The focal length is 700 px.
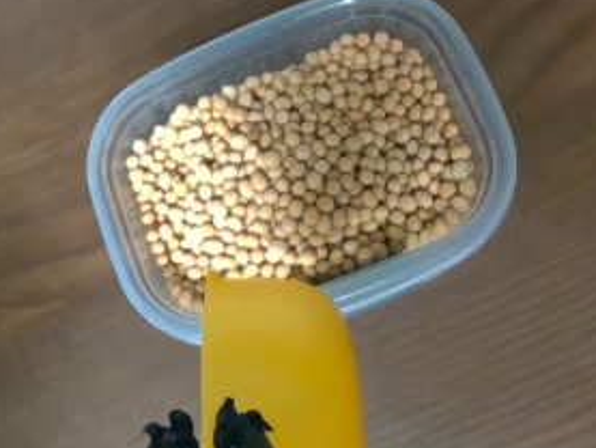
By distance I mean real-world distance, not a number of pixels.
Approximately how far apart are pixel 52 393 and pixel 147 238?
0.11 metres

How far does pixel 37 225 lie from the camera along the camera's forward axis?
1.166 feet

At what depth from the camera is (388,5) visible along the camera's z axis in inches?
11.20

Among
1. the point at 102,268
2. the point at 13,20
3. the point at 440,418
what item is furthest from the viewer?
the point at 13,20

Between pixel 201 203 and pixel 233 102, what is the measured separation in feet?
0.15

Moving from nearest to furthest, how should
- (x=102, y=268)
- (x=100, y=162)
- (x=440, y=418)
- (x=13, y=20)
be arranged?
(x=100, y=162), (x=440, y=418), (x=102, y=268), (x=13, y=20)

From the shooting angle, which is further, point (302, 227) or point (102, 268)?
point (102, 268)

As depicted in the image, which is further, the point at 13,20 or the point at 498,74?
the point at 13,20

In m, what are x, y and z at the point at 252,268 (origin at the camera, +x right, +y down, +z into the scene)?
(-0.019, 0.018, 0.284)

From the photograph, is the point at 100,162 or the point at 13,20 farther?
the point at 13,20

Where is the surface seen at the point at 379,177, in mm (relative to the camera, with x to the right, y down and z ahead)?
(31, -18, 289)

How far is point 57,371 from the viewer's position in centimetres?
34.1

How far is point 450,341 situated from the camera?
0.33 m

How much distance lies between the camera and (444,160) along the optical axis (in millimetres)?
287

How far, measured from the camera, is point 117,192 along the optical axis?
287 millimetres

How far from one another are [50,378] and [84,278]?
5.3 centimetres

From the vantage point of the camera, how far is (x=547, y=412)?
1.052 ft

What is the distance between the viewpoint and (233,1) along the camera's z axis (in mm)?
368

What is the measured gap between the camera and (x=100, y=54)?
0.37 m

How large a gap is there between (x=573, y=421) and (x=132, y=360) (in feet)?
0.66

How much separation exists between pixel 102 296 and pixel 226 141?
0.11m

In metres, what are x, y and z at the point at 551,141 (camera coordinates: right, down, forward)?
(0.114, -0.038, 0.342)

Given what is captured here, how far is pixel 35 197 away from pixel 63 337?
77 millimetres
